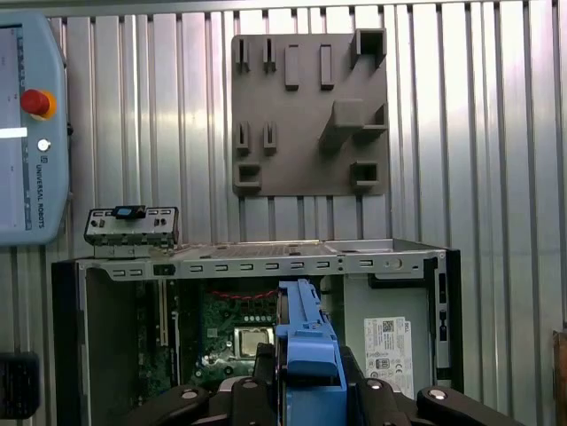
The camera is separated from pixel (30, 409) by 18.3 in.
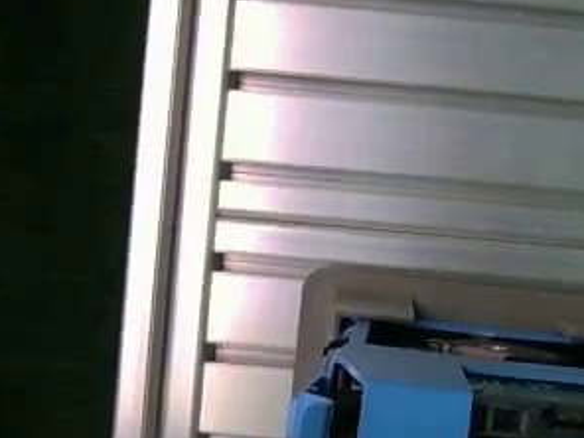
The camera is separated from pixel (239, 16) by 13.7 in.
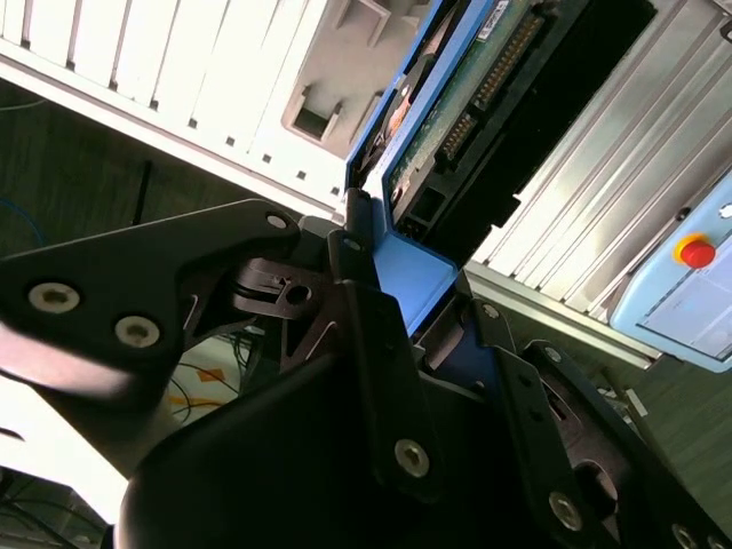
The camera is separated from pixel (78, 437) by 2.5 in.
